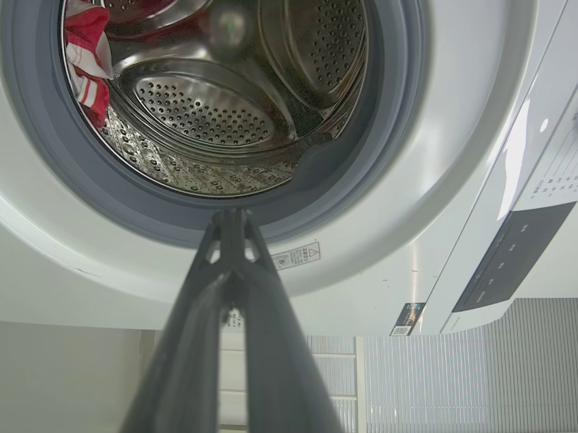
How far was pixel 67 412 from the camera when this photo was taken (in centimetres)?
87.5

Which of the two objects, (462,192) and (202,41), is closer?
(462,192)

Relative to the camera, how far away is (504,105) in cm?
28.8

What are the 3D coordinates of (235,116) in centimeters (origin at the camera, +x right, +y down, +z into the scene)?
(-11.1, -20.8, 68.1)

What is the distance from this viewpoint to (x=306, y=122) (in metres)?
0.69

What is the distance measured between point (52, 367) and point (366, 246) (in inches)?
35.14

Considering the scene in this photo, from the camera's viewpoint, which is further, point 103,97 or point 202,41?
point 202,41

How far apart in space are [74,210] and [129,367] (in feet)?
4.08

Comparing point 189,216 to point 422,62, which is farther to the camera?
point 189,216

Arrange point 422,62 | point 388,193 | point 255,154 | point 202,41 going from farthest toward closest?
point 255,154
point 202,41
point 388,193
point 422,62

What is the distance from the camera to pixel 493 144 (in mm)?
308

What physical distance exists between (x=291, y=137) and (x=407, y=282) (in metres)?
0.41

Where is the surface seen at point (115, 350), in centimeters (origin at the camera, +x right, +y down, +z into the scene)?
(-65.0, 50.8, 120.3)

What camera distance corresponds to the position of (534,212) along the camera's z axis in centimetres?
37.2

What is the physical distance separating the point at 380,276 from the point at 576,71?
0.25 meters

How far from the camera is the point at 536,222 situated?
38.1cm

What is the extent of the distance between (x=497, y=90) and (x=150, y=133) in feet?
1.92

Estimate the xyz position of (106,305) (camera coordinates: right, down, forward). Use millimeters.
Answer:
(-226, 112, 395)

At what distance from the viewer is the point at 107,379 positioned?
44.20 inches

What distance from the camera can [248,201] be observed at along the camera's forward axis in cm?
39.4

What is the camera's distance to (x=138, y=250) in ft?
1.23

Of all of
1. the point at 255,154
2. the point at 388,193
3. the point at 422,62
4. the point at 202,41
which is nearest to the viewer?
the point at 422,62

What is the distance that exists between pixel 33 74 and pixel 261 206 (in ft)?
0.83
